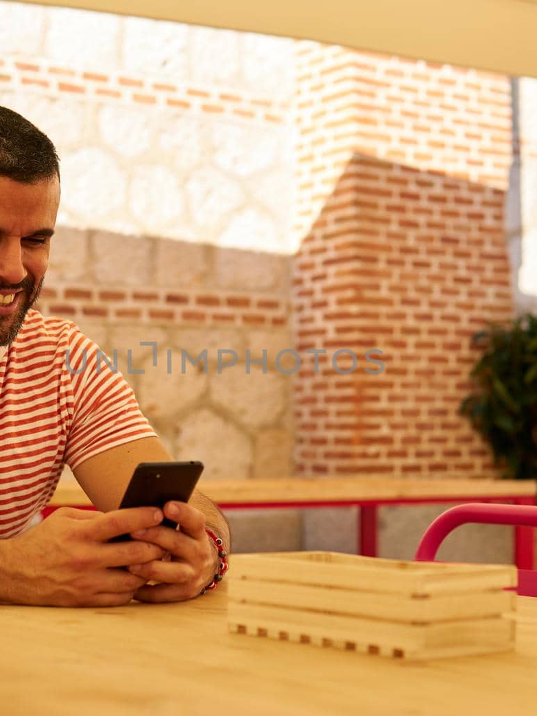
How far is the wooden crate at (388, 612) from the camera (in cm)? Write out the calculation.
Edges: (226, 594), (517, 617)
Physical size ≈ 26.4 cm
Apparent size = √((517 − 226)² + (617 − 594)²) = 292 px
Focal length ≈ 1180 px
Depth = focal length × physical size ÷ apparent size = 1180 × 26.4 ÷ 292 = 106.7 cm
